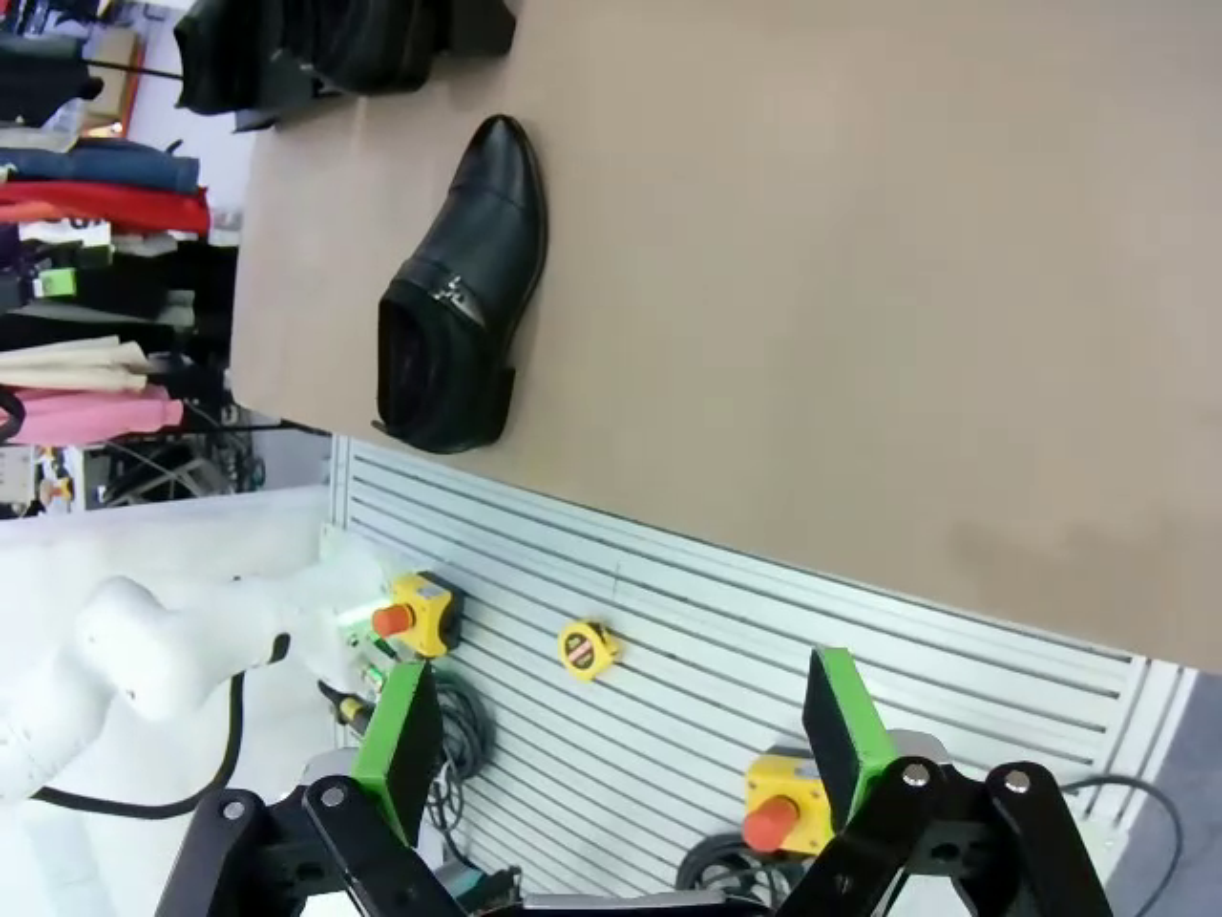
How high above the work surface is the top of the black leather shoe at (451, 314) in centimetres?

9.2 cm

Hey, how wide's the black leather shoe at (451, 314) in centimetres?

10.0 cm

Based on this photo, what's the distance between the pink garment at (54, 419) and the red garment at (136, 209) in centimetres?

54.6 cm

